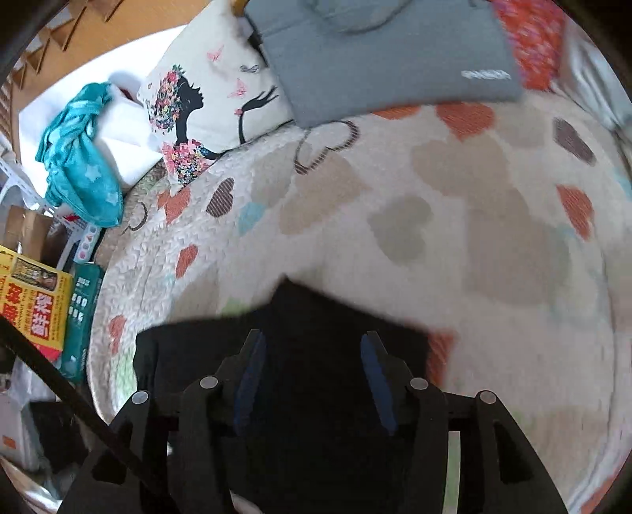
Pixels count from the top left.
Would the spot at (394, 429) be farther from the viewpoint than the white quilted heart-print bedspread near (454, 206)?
Nope
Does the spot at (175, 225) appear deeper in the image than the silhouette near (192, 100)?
Yep
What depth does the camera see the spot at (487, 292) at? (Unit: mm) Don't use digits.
One hundred fifty-four millimetres
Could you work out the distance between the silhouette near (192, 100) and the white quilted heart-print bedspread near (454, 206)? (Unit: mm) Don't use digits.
Four hundred sixty-two millimetres
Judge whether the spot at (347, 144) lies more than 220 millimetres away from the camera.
Yep
